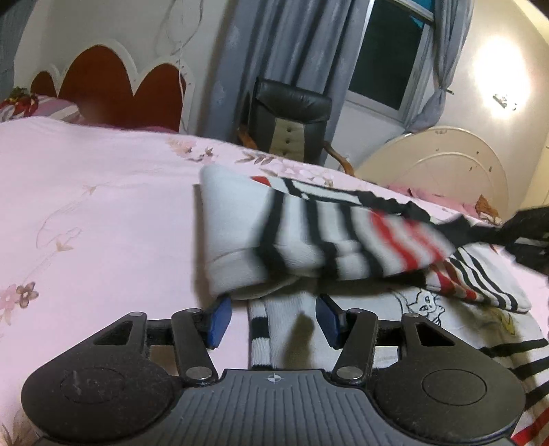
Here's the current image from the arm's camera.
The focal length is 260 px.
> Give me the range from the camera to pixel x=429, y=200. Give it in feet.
~5.5 ft
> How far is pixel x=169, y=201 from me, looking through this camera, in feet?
~0.8 ft
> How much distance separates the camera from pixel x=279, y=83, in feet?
~4.0 ft
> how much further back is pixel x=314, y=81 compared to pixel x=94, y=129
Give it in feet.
~3.1 ft
